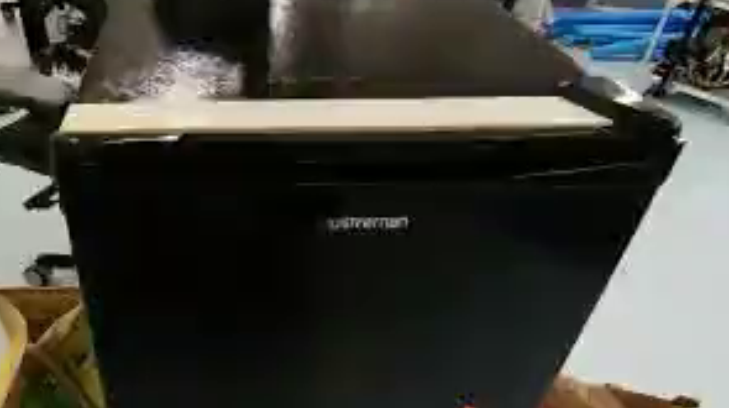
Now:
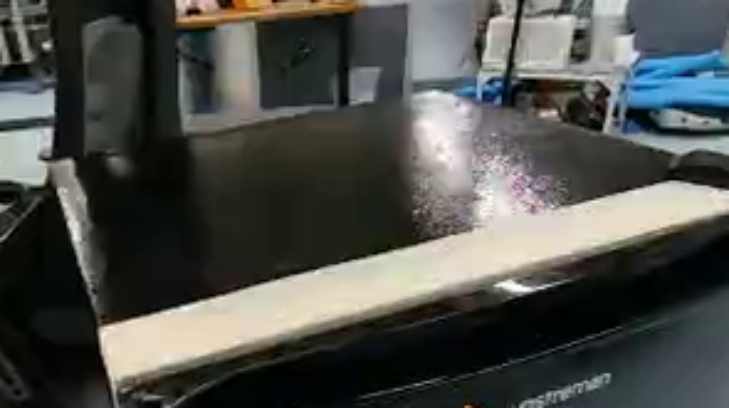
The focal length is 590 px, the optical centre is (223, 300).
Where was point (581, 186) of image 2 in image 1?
[476, 85]
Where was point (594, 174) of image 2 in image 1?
[496, 78]
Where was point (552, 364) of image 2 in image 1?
[357, 196]
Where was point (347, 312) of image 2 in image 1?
[222, 126]
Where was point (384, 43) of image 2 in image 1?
out of view
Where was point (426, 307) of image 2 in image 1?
[276, 135]
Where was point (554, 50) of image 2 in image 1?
out of view
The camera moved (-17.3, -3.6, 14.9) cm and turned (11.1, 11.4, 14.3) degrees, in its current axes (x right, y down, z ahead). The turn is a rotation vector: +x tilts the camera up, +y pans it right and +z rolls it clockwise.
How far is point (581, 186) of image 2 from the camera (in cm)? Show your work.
Same point in image 1: (476, 85)
Lens distortion: small
Corrected for the turn = (476, 85) rotated by (-11.1, -11.4, -14.3) degrees = (298, 179)
Shift in x = 298 − 581 = -283 px
Pixels from centre = 298 − 223 = 75 px
Depth = (focal length × move right − pixels from centre × move ahead) / shift = (590 × (-17.3) − 75 × 14.9) / (-283) = (-10207 − 1117.5) / (-283) = -11324.5 / (-283) = 40.0 cm
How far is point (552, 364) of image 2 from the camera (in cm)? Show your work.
Same point in image 1: (357, 196)
Lens distortion: small
Corrected for the turn = (357, 196) rotated by (-11.1, -11.4, -14.3) degrees = (222, 297)
Shift in x = 222 − 552 = -330 px
Pixels from centre = 222 − 223 = -1 px
Depth = (focal length × move right − pixels from centre × move ahead) / shift = (590 × (-17.3) − (-1) × 14.9) / (-330) = (-10207 − (-14.9)) / (-330) = -10192.1 / (-330) = 30.9 cm
